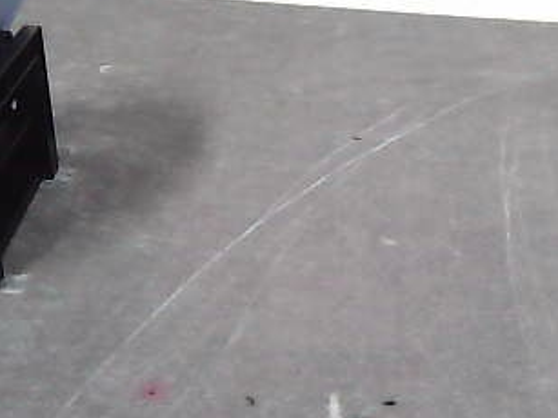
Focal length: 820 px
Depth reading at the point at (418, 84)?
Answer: 60.9 cm.
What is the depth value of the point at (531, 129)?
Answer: 54.7 cm.
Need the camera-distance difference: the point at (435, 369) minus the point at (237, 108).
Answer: -22.6 cm.
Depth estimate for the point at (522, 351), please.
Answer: 33.6 cm.
